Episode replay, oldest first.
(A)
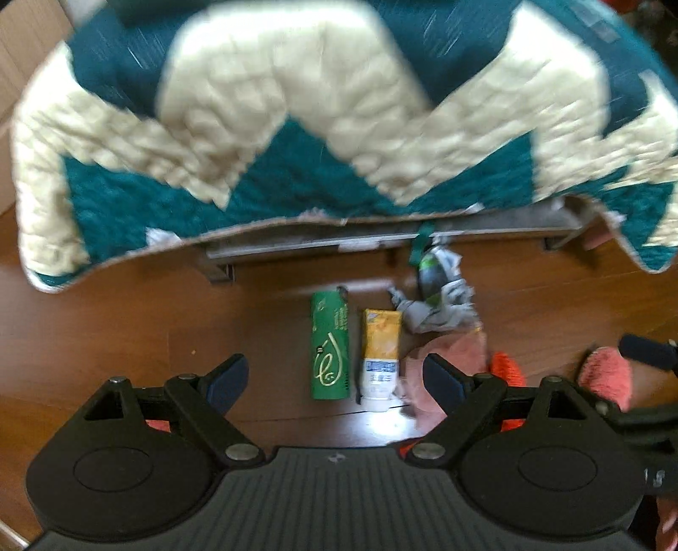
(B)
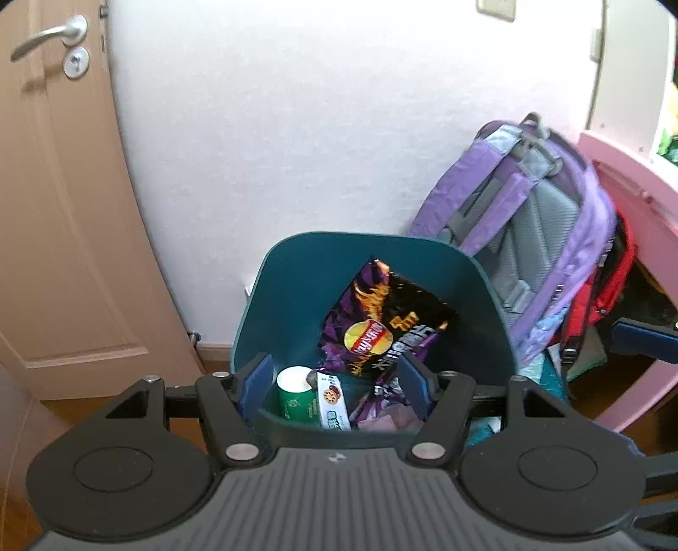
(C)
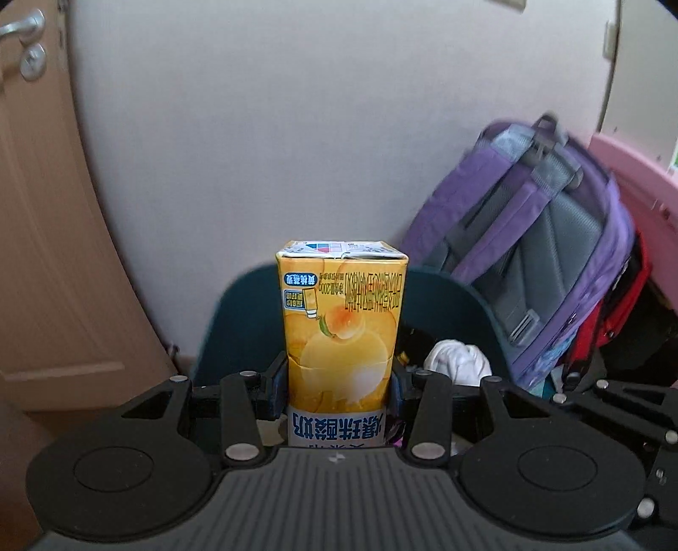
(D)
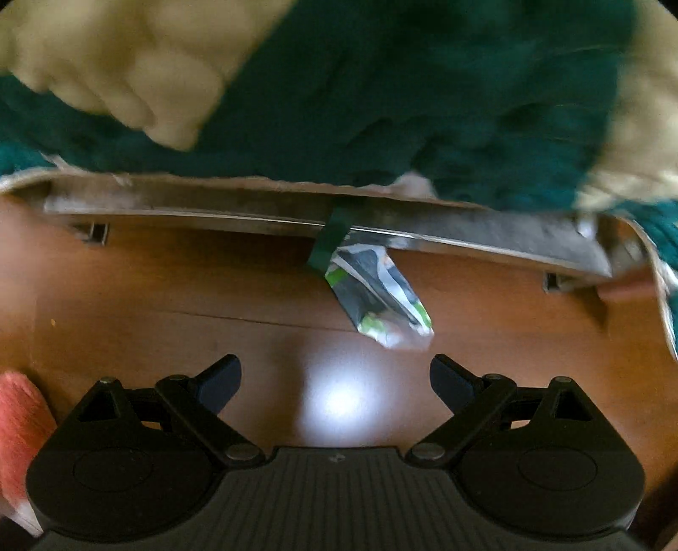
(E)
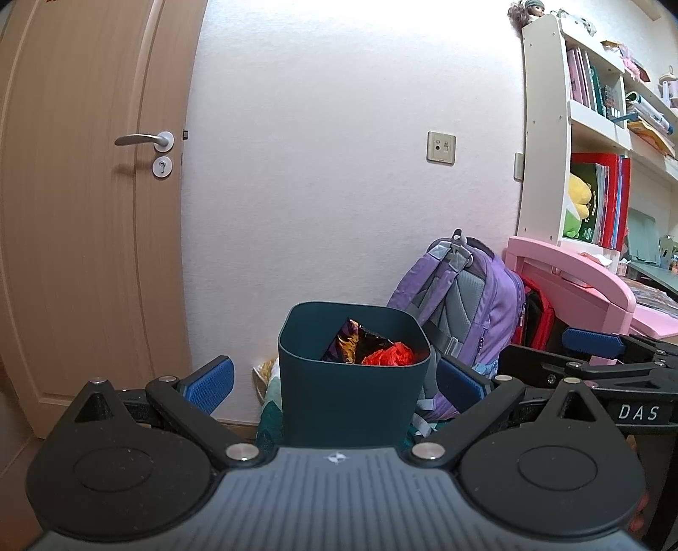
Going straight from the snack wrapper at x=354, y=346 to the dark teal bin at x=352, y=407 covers 19.4 cm.
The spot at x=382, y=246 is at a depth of 85.4 cm.
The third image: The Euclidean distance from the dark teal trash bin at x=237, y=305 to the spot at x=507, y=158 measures 36.6 cm.
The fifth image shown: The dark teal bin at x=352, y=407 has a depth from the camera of 40.5 cm.
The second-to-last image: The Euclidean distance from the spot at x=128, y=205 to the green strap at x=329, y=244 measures 15.2 cm.
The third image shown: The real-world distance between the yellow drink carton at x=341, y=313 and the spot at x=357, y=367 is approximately 2.1 cm.
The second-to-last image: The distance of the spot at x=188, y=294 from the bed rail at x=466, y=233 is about 26.0 cm.
